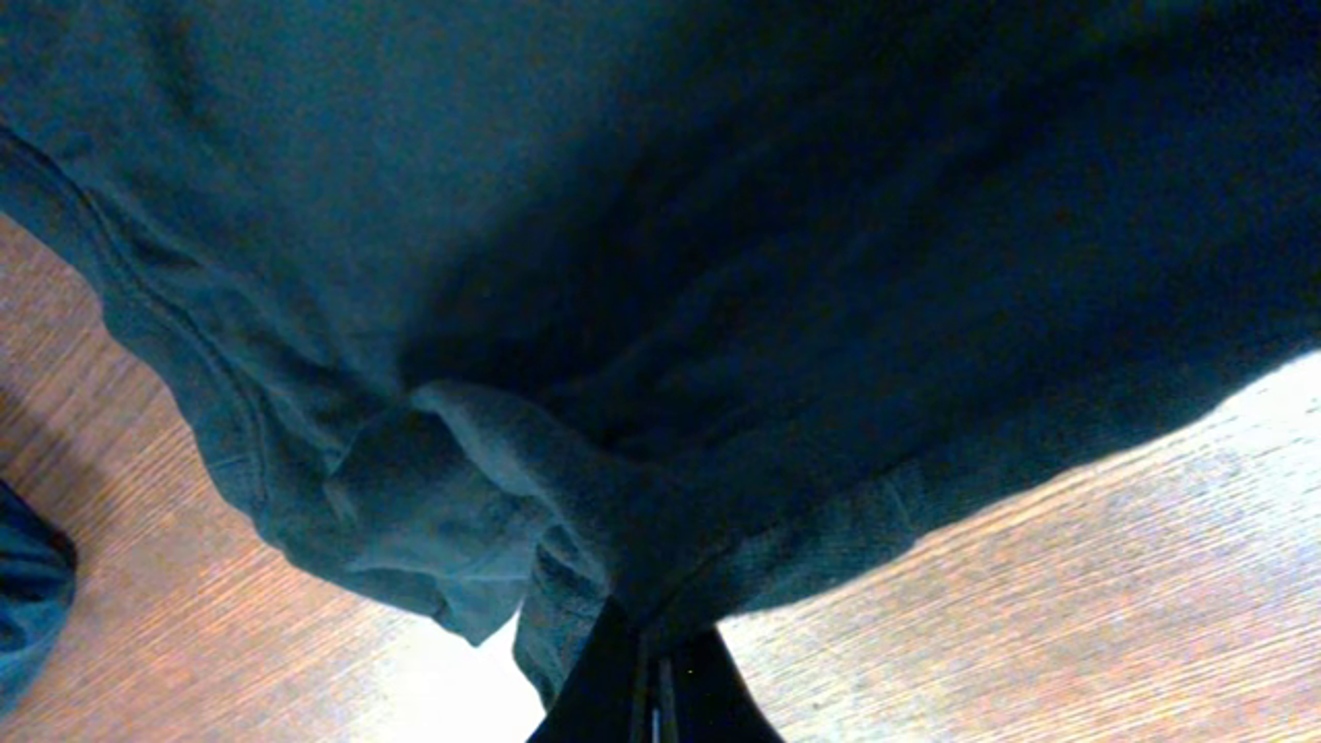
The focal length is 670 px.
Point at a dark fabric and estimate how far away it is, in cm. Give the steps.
Pixel: (682, 269)
Edges: (157, 371), (1266, 371)
Size in the image = 1266 - 157 = 1109 px
Real size: about 29.2 cm
Distance = focal length * real size / size in the image = 670 * 29.2 / 1109 = 17.6 cm
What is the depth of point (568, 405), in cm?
18.0
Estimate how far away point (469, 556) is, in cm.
19.0
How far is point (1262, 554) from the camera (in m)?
0.166
